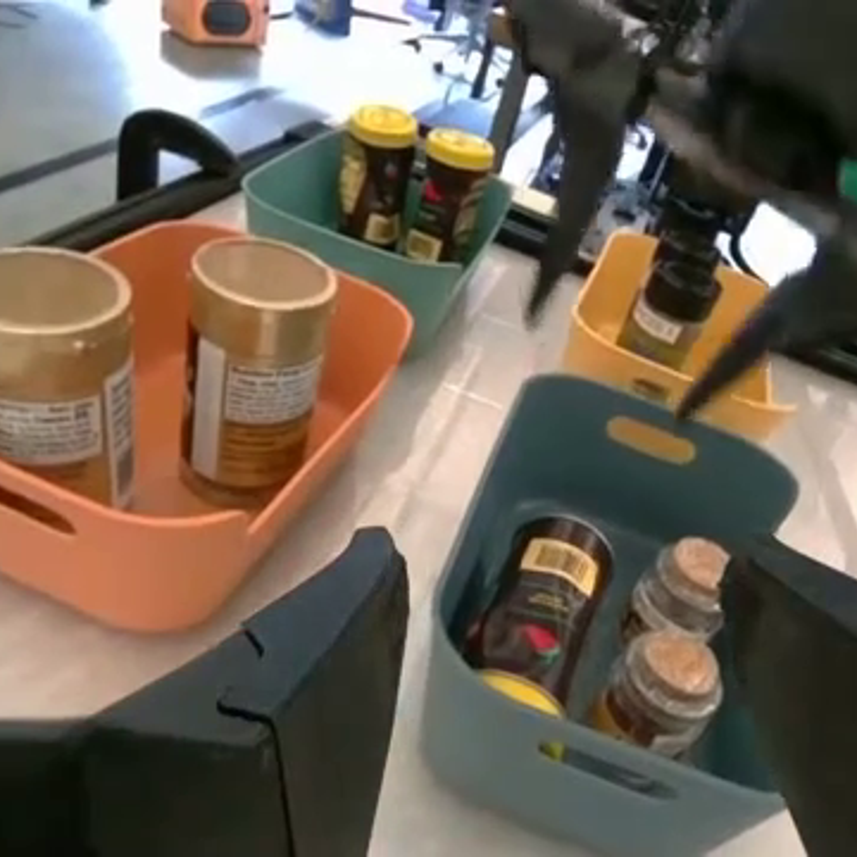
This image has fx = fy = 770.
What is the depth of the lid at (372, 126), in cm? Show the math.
Actual span ~ 5.0 cm
Edges: (348, 126), (417, 126)
Span in pixels = 417 - 348 = 69 px
Distance = focal length * actual span / span in pixels = 770 * 5.0 / 69 = 55.8 cm
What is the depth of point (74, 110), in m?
2.74
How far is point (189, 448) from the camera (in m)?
0.35
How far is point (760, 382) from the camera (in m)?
0.53
